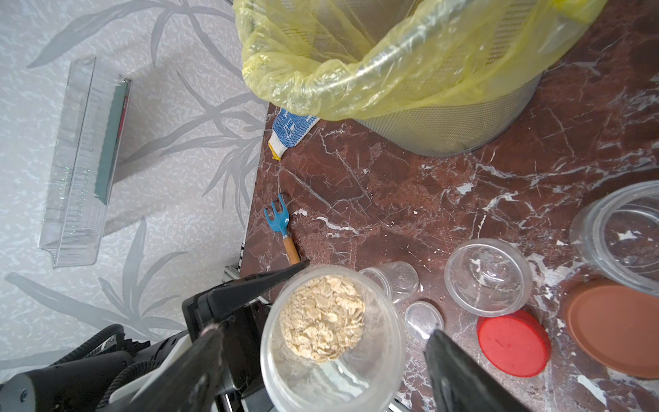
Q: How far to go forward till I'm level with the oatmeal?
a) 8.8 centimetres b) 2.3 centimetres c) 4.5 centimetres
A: c)
